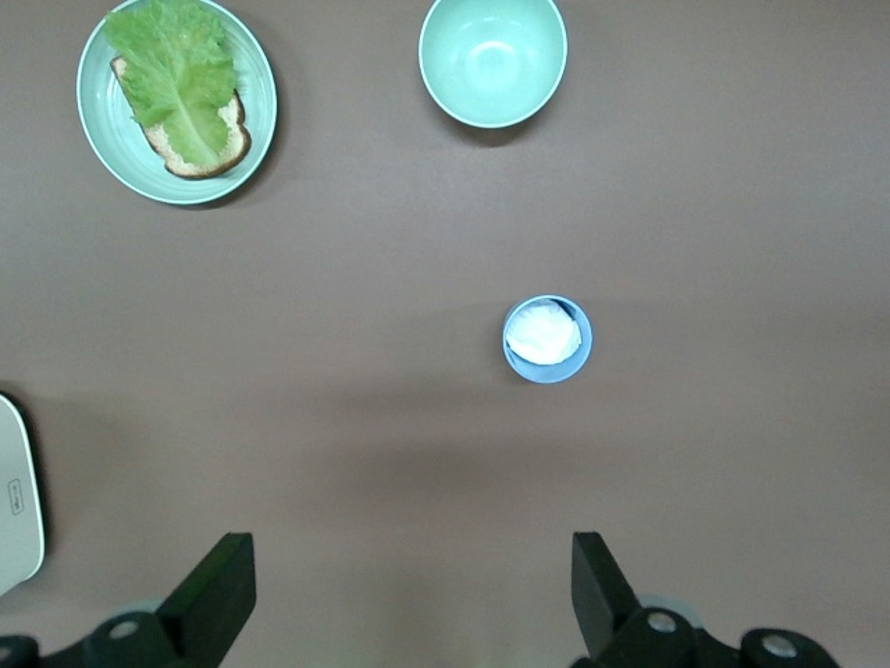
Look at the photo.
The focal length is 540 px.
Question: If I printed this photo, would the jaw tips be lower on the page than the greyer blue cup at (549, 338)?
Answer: Yes

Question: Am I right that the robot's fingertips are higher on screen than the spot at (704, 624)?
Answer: Yes

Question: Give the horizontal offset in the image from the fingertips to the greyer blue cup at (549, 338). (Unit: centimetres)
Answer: Right 11.5 cm

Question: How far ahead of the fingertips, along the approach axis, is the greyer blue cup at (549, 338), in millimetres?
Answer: About 407 mm

